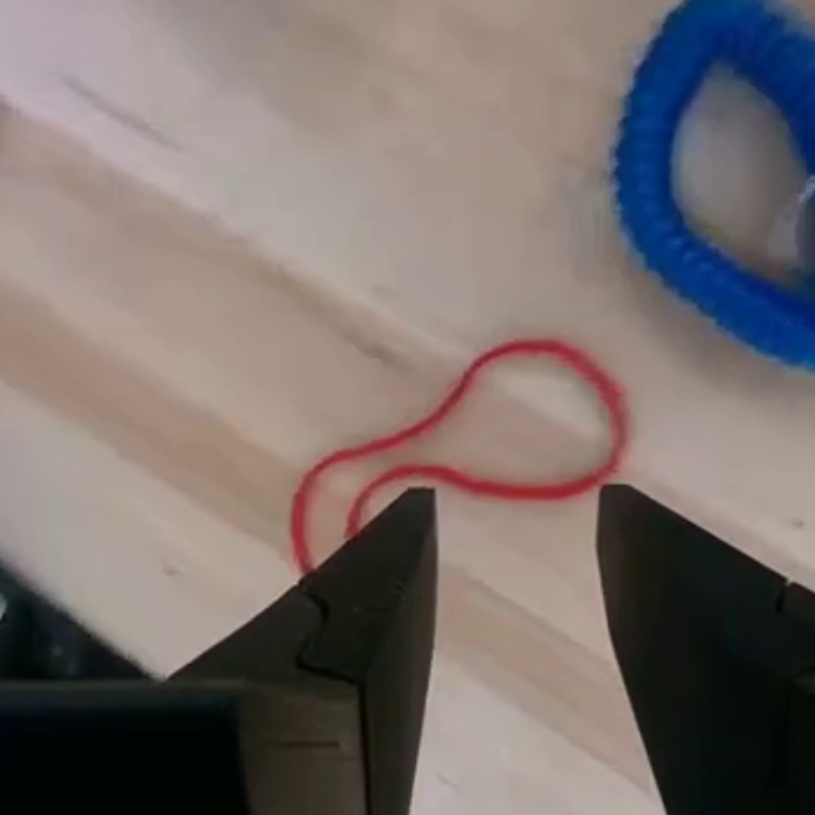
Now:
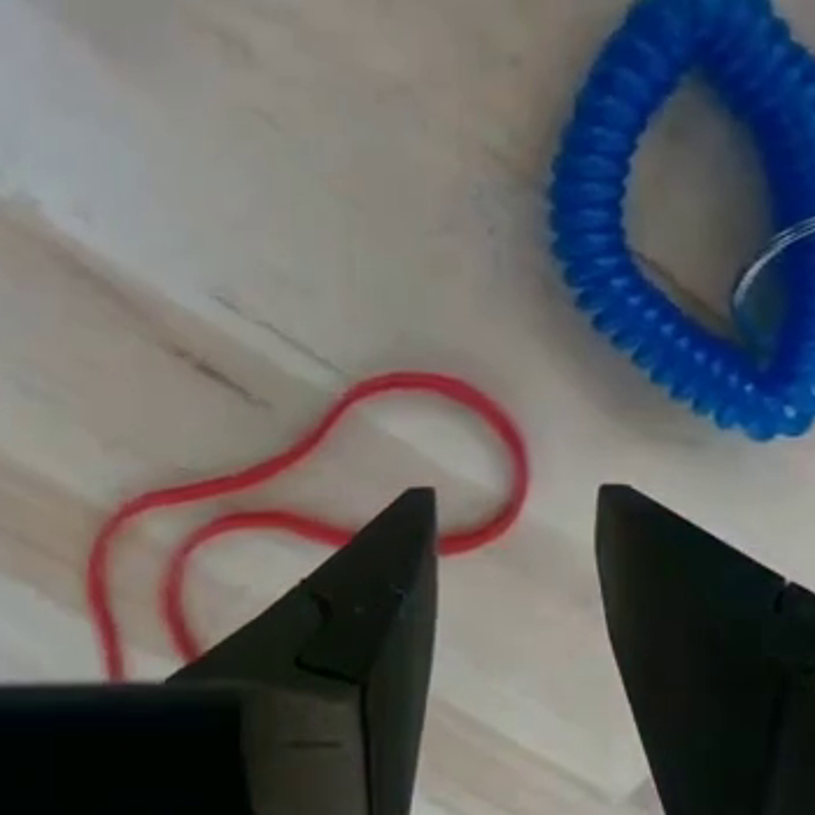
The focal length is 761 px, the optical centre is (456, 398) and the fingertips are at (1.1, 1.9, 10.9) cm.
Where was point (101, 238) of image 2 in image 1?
[297, 258]
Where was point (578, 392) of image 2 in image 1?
[661, 344]
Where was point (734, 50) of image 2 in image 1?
[739, 40]
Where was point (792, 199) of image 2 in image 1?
[813, 153]
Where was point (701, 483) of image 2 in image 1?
[784, 420]
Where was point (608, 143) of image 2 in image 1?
[652, 131]
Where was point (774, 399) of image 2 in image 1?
out of view
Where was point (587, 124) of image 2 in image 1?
[635, 119]
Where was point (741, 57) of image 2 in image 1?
[746, 45]
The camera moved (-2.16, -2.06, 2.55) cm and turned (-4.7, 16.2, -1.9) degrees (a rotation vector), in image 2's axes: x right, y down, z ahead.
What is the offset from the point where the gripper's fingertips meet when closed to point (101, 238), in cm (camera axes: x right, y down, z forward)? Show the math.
Same point in image 1: (297, 258)
Lens distortion: small
Corrected for the turn = (297, 258) rotated by (4.7, -16.2, 1.9) degrees = (52, 163)
Shift in y = 163 - 238 = -75 px
Pixels from centre = 163 - 398 = -235 px
Depth = (focal length * move down - pixels from centre * move ahead) / shift = (761 * (-2.06) - (-235) * 2.55) / (-75) = (-1567.66 - (-599.25)) / (-75) = -968.41 / (-75) = 12.9 cm
Right of the camera = (x - centre x) * depth / focal length = (101 - 456) * 12.9 / 761 = -6.0 cm
Down from the camera = (y - centre y) * depth / focal length = (238 - 398) * 12.9 / 761 = -2.7 cm
From the fingertips = (right, down, depth) - fingertips = (-6.0, -2.7, 12.9) - (1.1, 1.9, 10.9) = (-7.1, -4.6, 2.0) cm
Would the fingertips close on that exact spot? no
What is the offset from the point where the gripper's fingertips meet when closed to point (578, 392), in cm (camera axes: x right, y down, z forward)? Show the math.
Same point in image 1: (661, 344)
Lens distortion: small
Corrected for the turn = (661, 344) rotated by (4.7, -16.2, 1.9) degrees = (444, 287)
Shift in x = 444 - 578 = -134 px
Pixels from centre = 444 - 456 = -12 px
Depth = (focal length * move right - pixels from centre * move ahead) / shift = (761 * (-2.16) - (-12) * 2.55) / (-134) = (-1643.76 - (-30.6)) / (-134) = -1613.16 / (-134) = 12.0 cm
Right of the camera = (x - centre x) * depth / focal length = (578 - 456) * 12.0 / 761 = 1.9 cm
Down from the camera = (y - centre y) * depth / focal length = (392 - 398) * 12.0 / 761 = -0.1 cm
From the fingertips = (right, down, depth) - fingertips = (1.9, -0.1, 12.0) - (1.1, 1.9, 10.9) = (0.8, -2.0, 1.1) cm
Would the fingertips close on that exact spot? no
